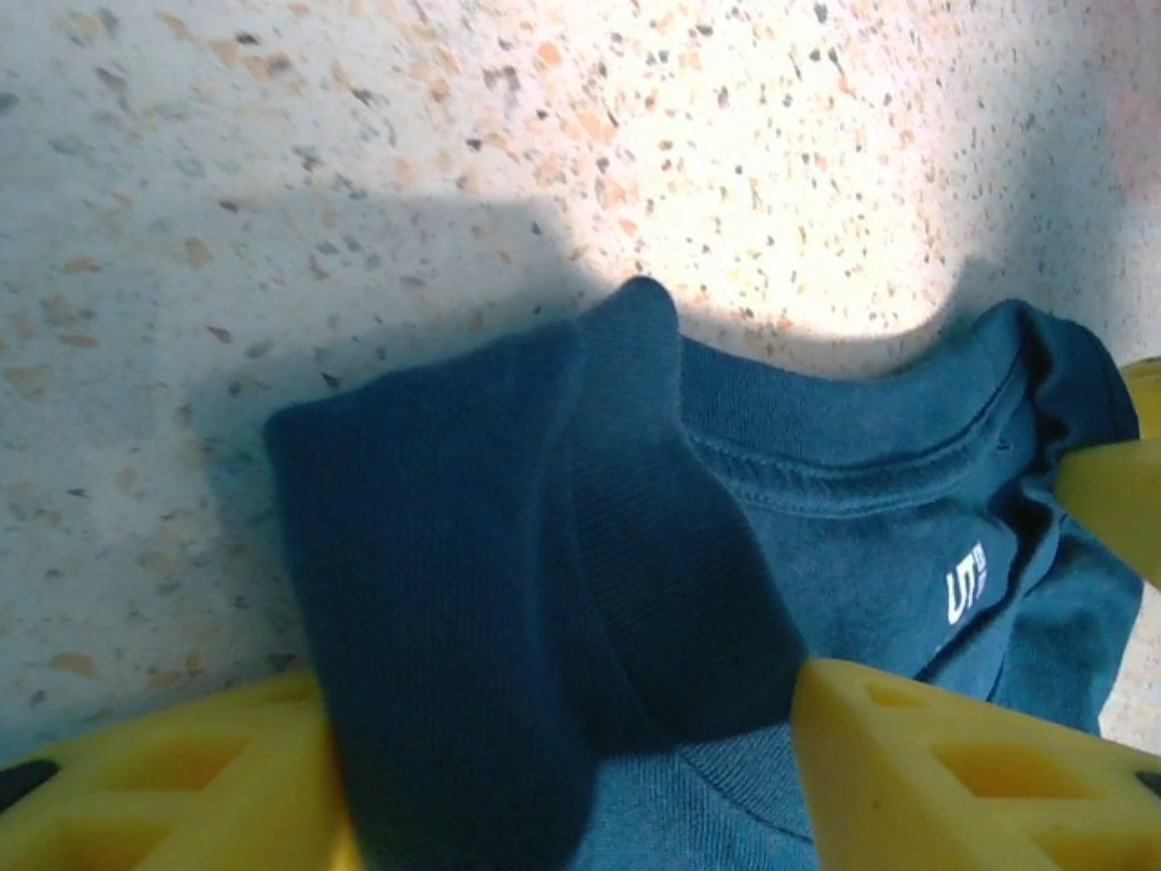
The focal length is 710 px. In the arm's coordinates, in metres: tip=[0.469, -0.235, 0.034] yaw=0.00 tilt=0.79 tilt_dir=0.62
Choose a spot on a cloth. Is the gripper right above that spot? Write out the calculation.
Cloth: pixel (577, 539)
Going straight down, the gripper lands at: (590, 694)
Offset right in the image ≈ -0.006 m
Offset up in the image ≈ 0.022 m
Image right, in the arm's axes = (cos(yaw), sin(yaw)) = (cos(0.00), sin(0.00)) = (1.000, 0.000)
Image up, in the arm's axes = (-sin(yaw), cos(yaw)) = (0.000, 1.000)
Move = offset right × image right + offset up × image up = -0.006 × (1.000, 0.000) + 0.022 × (0.000, 1.000) = (-0.006, 0.022) m
Goal = tip + move = (0.469, -0.235) + (-0.006, 0.022) = (0.463, -0.213) m
Distance to move = √((-0.006)² + 0.022²) = 0.023 m
Lined up (within 0.02 m)? 0.023 ≥ 0.02, so no
